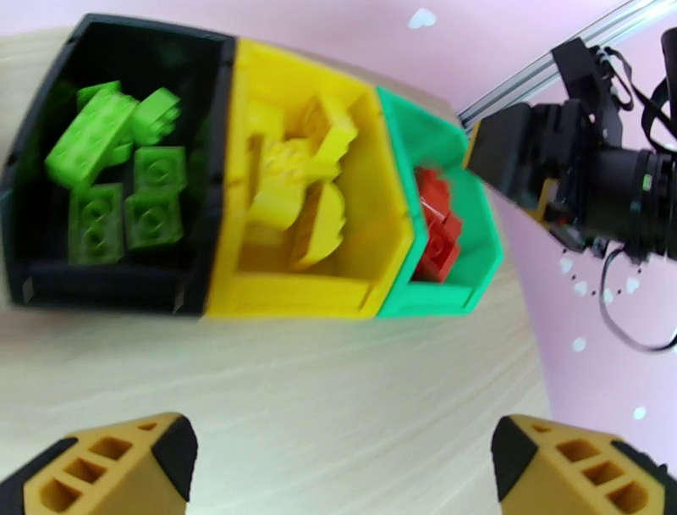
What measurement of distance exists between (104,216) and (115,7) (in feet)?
0.789

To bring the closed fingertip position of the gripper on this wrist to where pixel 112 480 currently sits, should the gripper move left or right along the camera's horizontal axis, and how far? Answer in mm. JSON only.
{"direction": "left", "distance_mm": 51}

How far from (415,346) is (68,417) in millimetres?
280

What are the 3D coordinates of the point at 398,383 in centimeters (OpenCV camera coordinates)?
(4.8, 9.8, 28.3)

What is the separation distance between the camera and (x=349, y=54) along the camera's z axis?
39.5 centimetres

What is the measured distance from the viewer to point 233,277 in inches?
7.00

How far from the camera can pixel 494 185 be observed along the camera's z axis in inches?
6.97

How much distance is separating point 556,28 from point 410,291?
491 mm

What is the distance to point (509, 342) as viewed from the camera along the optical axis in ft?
1.316

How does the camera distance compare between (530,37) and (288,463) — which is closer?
(288,463)

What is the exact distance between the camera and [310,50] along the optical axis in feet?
1.222

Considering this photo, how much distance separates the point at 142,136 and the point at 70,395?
0.171m

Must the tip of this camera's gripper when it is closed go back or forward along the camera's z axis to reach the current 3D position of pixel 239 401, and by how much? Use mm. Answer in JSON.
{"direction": "forward", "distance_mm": 117}

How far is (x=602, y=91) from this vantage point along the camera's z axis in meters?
0.145

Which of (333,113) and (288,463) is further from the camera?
(333,113)

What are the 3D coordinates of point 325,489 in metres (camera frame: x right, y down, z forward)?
(-0.011, 0.159, 0.215)

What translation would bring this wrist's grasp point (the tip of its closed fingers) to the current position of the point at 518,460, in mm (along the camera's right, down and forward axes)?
(46, 5, -15)

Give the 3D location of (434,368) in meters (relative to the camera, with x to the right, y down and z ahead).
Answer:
(0.087, 0.095, 0.312)

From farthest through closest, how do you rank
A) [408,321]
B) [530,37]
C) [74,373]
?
[530,37]
[408,321]
[74,373]

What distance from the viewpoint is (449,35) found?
38.6 cm

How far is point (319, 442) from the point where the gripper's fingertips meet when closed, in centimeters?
15.8

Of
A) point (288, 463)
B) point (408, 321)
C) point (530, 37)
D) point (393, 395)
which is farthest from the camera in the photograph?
point (530, 37)

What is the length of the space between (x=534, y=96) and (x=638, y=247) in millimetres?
479

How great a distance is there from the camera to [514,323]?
1.384 feet

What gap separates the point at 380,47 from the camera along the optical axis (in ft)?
1.292

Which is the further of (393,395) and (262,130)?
(393,395)

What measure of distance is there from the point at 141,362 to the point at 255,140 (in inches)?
6.23
